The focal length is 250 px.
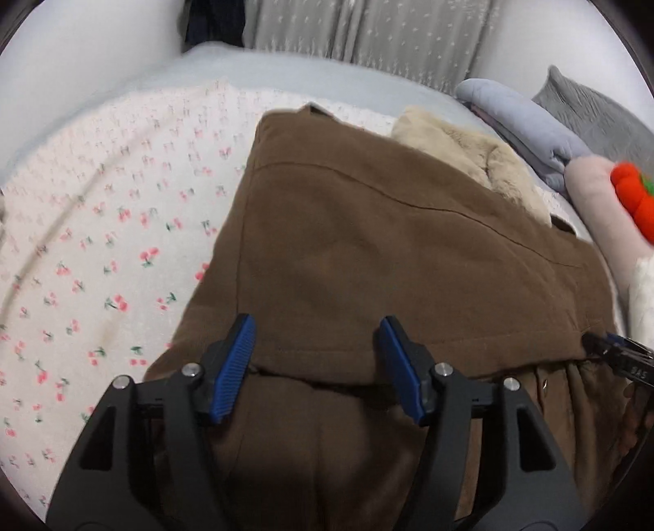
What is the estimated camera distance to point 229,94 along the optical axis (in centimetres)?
37.4

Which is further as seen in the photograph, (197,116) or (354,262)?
(197,116)

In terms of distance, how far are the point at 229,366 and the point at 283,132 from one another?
0.557 feet

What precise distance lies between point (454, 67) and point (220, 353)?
8.465 feet

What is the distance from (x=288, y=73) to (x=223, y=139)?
49.9 cm

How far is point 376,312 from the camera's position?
119 mm

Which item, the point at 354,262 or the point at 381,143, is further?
the point at 381,143

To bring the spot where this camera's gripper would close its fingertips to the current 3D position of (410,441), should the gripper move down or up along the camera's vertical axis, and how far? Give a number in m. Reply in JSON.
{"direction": "down", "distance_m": 0.046}

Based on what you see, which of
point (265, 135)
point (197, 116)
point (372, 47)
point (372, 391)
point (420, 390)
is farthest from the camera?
point (372, 47)

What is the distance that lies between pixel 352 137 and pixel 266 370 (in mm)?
180

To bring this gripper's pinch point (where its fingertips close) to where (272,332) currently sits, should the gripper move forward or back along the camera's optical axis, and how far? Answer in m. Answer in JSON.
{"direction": "back", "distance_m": 0.024}

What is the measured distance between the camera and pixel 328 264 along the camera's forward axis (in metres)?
0.126

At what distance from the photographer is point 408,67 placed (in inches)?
61.23

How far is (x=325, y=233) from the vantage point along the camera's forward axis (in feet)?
0.445

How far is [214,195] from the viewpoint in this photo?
199 mm

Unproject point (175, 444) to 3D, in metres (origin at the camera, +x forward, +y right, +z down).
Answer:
(0.040, -0.033, 0.043)

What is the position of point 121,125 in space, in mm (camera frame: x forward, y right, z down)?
(261, -310, -214)

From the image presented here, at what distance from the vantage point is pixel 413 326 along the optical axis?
120mm

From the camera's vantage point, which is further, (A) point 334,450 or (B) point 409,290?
(B) point 409,290

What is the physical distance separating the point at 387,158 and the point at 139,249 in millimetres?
202

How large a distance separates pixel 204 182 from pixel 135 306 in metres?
0.131

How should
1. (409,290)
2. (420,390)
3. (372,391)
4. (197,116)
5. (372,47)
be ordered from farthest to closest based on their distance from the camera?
(372,47) > (197,116) > (409,290) > (372,391) > (420,390)

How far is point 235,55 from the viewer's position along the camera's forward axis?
76.1 centimetres

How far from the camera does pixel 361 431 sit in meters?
0.087

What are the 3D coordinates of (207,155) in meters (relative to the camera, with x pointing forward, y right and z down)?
(0.236, -0.119, -0.114)

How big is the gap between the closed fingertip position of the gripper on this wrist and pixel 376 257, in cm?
4.9

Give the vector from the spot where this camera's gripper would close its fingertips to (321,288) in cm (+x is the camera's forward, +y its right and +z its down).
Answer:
(-1.2, 0.2, -2.2)
